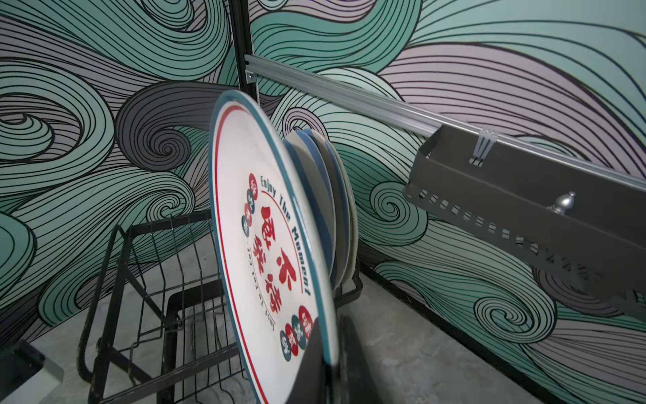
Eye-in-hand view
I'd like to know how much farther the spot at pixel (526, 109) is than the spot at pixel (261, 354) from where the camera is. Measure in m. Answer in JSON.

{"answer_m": 0.122}

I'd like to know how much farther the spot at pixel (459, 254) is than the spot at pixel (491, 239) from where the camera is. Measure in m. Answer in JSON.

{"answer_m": 0.215}

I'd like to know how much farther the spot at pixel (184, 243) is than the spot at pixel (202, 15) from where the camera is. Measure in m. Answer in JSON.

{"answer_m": 0.186}

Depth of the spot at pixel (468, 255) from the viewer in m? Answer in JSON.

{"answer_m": 0.450}

